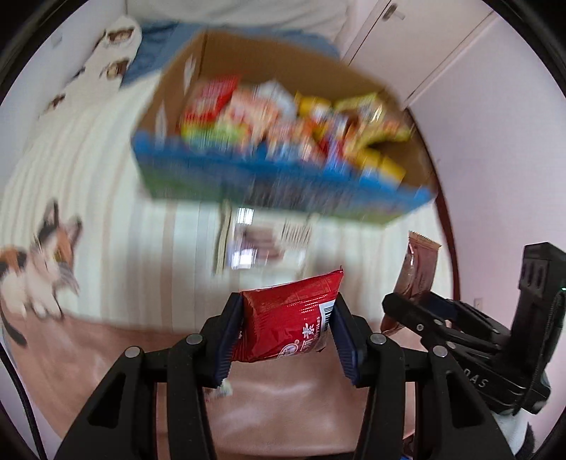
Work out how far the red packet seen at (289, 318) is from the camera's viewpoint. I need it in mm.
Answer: 102mm.
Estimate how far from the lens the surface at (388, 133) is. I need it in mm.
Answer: 274mm.
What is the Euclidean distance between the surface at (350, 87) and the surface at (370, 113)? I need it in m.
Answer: 0.067m.
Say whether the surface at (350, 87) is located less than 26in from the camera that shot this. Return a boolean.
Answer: True
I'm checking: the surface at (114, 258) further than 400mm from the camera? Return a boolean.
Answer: False
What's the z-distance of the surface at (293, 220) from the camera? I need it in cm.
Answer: 26.8cm.
